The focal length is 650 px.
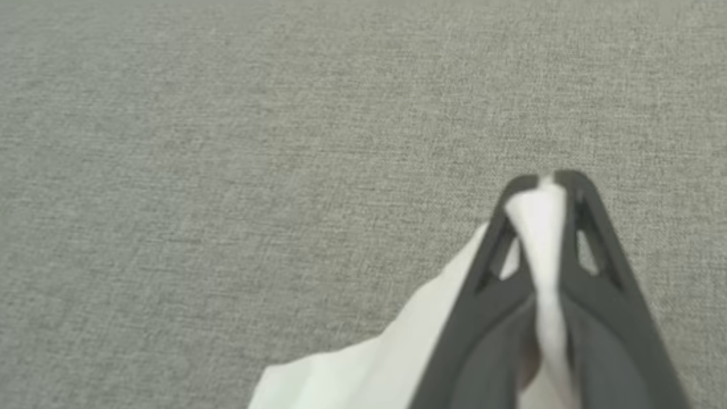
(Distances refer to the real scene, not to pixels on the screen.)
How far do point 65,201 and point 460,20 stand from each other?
0.15 meters

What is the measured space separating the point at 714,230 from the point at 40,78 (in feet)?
0.85

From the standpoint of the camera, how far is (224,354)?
0.20 m

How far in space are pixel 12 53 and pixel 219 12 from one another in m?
0.09

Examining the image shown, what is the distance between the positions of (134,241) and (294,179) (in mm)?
52

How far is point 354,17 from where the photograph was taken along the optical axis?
25.9 cm

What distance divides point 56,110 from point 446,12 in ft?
0.49

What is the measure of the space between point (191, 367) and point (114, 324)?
3.0 centimetres

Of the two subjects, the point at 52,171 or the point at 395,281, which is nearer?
the point at 395,281

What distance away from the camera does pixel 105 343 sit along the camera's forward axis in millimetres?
211

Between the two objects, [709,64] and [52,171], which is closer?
[709,64]

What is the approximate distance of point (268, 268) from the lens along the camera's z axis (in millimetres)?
206

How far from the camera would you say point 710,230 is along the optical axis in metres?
0.17

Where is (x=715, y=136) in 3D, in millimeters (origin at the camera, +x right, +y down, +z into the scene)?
(107, -20, 181)

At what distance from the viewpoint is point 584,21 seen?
22.4cm

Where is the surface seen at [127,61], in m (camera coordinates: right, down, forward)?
(-0.090, -0.057, 0.279)

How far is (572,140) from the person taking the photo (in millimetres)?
196

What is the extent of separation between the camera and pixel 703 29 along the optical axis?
0.678 feet

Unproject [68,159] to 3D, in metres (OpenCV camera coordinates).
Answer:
(-0.100, -0.017, 0.255)

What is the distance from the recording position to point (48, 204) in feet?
0.81
